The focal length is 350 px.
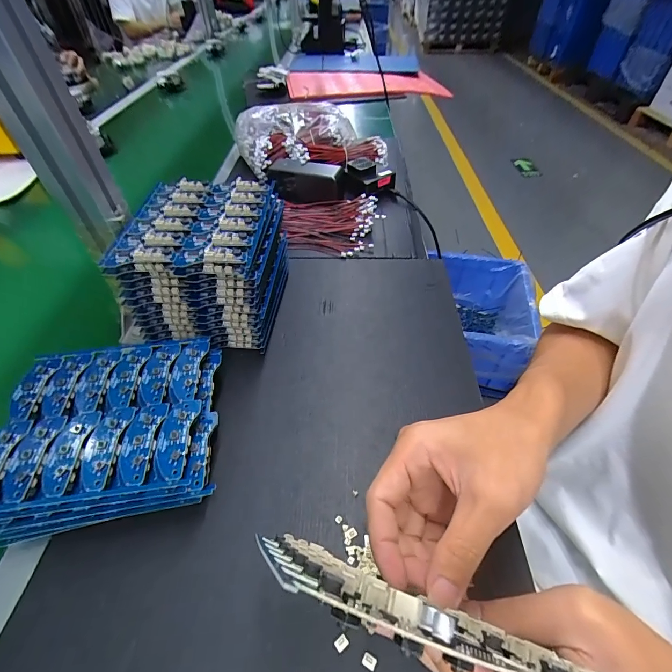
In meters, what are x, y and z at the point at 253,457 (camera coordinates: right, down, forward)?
(-0.073, 0.108, 0.310)

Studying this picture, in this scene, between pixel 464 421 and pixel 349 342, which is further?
pixel 349 342

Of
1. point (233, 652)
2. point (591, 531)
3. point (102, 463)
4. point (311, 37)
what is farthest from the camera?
point (311, 37)

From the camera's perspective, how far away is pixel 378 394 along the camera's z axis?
35.7 centimetres

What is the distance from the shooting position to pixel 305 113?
0.69 meters

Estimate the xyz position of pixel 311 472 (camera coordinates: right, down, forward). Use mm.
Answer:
(-22, 119, 305)

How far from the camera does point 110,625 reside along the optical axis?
0.24 m

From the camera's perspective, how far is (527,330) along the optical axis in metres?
1.07

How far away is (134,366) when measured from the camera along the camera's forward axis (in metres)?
0.31

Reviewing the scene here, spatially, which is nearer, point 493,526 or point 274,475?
point 493,526

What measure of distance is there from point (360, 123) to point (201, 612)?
102.2cm

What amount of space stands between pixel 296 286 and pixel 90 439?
0.946ft

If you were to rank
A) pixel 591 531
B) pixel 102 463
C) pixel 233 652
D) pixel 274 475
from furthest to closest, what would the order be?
1. pixel 591 531
2. pixel 274 475
3. pixel 102 463
4. pixel 233 652

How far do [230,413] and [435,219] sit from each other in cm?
176.0

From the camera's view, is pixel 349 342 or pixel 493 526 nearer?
pixel 493 526

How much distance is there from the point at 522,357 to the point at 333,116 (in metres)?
0.82

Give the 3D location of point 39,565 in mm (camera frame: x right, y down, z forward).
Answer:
(-224, 174, 263)

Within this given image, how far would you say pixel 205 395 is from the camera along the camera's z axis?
0.31 m

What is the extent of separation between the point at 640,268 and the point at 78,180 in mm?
465

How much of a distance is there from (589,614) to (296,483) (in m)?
0.20

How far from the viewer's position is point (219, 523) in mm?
274

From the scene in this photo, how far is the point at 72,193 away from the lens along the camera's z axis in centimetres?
31.4

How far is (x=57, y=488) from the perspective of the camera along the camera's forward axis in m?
0.24
